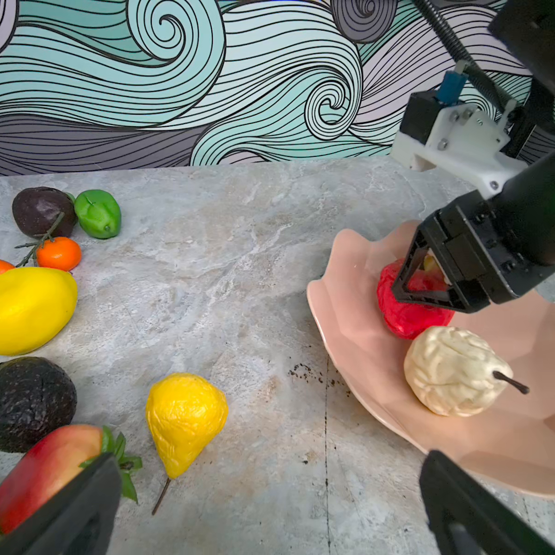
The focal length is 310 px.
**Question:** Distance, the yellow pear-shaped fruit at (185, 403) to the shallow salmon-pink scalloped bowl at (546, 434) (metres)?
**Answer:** 0.259 metres

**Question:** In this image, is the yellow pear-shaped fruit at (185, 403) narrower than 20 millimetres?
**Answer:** no

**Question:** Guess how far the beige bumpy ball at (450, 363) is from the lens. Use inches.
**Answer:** 8.9 inches

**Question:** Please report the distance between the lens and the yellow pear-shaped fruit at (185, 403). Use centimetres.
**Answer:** 20.4 centimetres

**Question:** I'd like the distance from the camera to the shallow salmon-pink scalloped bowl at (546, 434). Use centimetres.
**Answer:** 22.6 centimetres

